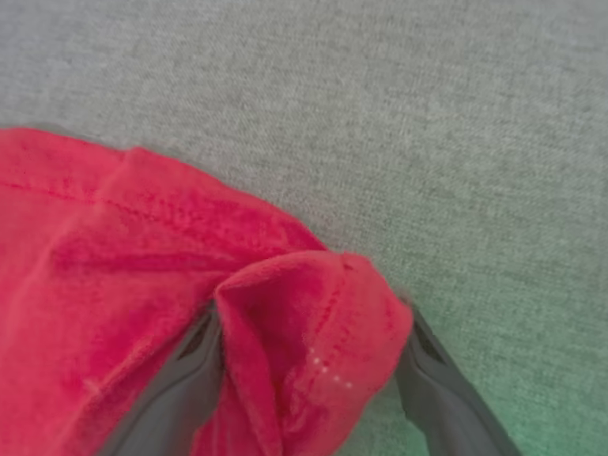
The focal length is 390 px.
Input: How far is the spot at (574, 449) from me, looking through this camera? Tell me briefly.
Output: The camera is separated from the spot at (574, 449) by 9.2 cm.
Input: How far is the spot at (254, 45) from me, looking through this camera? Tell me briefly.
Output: The camera is separated from the spot at (254, 45) by 12.3 cm.
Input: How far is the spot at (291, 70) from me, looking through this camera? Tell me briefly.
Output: The camera is separated from the spot at (291, 70) by 12.0 cm.
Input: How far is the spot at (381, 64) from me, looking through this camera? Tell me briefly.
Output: The camera is separated from the spot at (381, 64) by 11.8 cm.
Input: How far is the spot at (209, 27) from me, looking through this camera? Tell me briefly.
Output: The camera is separated from the spot at (209, 27) by 12.5 cm.
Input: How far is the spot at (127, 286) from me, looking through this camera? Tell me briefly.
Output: The camera is separated from the spot at (127, 286) by 10.5 cm.
